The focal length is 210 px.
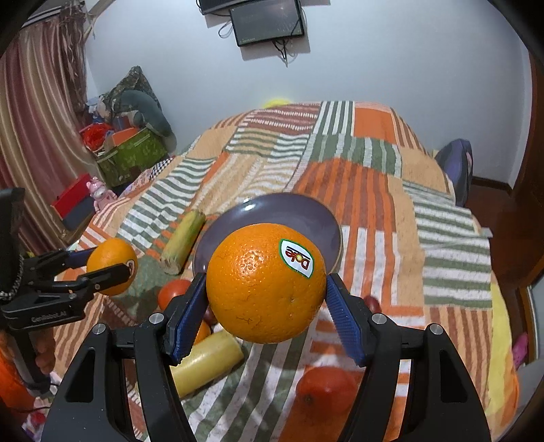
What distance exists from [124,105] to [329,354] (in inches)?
71.54

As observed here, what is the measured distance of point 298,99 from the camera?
1125mm

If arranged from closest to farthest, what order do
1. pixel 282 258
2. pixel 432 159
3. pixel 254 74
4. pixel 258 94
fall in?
pixel 282 258, pixel 432 159, pixel 254 74, pixel 258 94

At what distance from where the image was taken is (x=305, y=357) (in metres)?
0.159

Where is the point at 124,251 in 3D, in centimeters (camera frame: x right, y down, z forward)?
(-13.7, 2.5, 16.9)

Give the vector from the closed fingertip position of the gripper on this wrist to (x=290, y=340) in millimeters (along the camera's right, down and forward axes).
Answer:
(22, 70, 45)

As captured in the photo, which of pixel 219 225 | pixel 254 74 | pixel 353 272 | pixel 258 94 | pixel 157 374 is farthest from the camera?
pixel 258 94

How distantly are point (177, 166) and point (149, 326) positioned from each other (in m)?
0.504

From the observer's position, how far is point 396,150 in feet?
1.262

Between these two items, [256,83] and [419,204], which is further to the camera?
[256,83]

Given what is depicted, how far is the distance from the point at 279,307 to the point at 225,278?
0.094ft

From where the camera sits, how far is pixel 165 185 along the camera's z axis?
439 mm

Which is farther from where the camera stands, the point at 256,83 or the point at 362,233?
the point at 256,83

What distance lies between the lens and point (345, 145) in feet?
1.361

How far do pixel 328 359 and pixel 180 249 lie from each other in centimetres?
23.2

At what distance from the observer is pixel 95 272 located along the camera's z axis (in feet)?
0.425

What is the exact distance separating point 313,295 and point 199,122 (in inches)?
62.77

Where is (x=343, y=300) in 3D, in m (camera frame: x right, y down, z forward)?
(0.036, 0.034, 0.088)

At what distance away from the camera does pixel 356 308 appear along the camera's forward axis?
0.080m

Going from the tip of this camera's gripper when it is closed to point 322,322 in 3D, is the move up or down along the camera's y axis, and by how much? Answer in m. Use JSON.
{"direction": "down", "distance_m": 0.058}

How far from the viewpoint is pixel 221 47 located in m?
0.945

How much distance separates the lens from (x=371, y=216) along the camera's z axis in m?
0.267

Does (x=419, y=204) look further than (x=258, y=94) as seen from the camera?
No

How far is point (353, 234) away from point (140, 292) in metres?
0.304

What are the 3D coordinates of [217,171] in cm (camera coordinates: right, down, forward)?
(-10.8, -11.9, 44.5)

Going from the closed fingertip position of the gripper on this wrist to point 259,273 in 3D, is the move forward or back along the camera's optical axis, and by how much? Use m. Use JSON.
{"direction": "back", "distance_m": 0.036}

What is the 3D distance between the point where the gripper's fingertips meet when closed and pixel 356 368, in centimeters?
11.9
